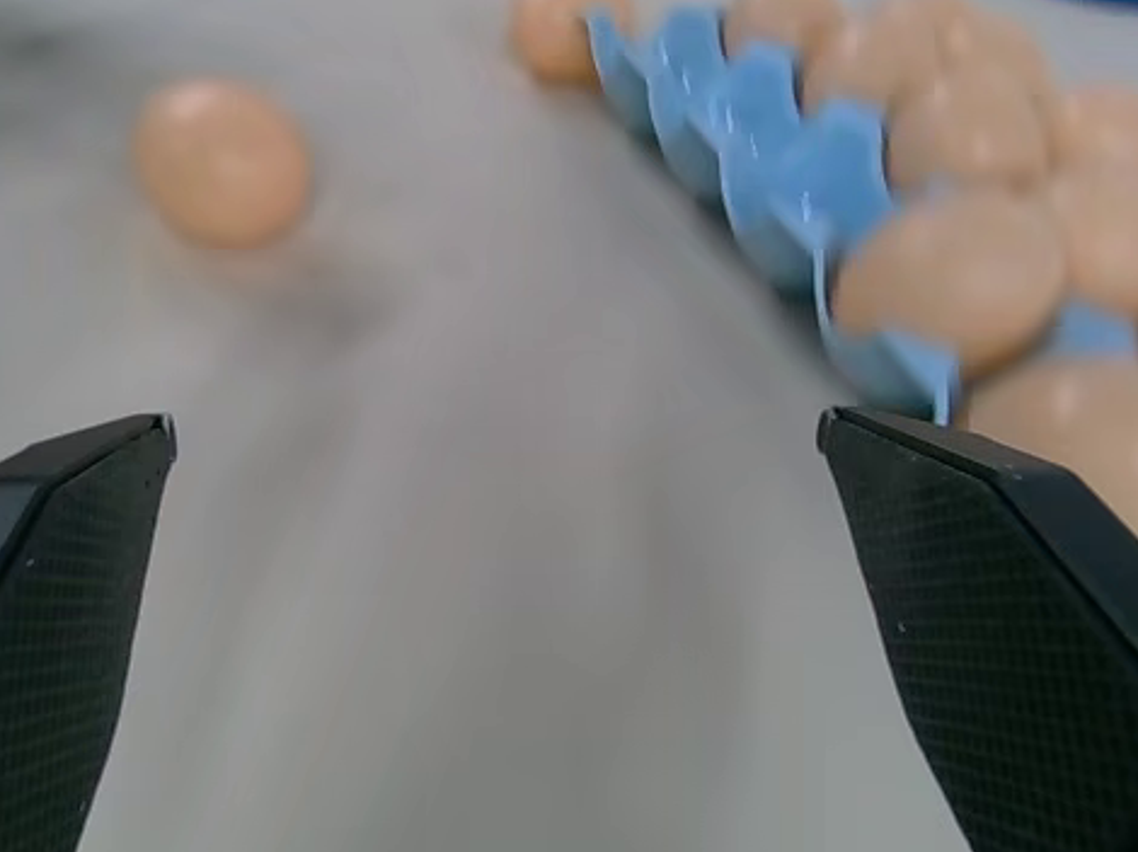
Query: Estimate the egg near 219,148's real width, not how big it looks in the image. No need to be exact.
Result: Around 44 millimetres
